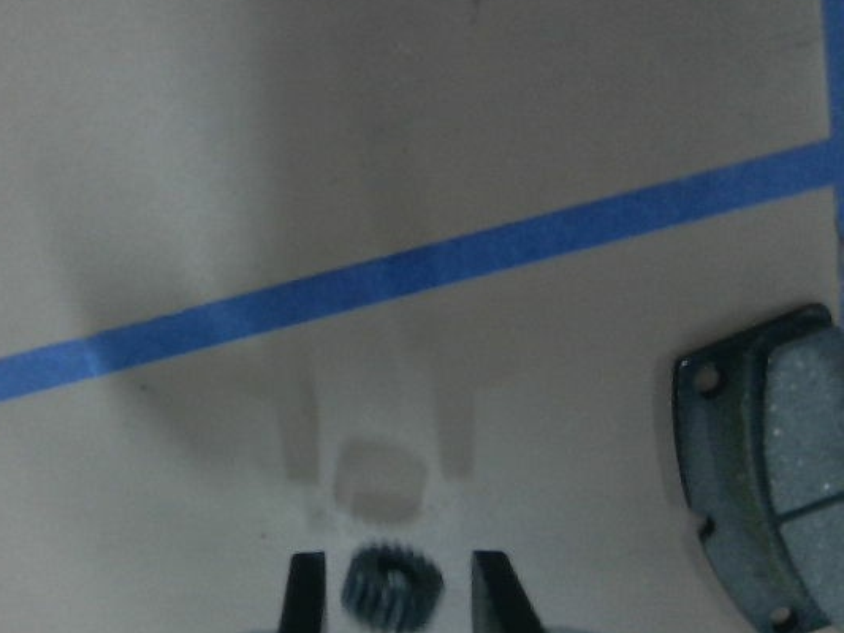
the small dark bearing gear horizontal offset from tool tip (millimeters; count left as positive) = 2
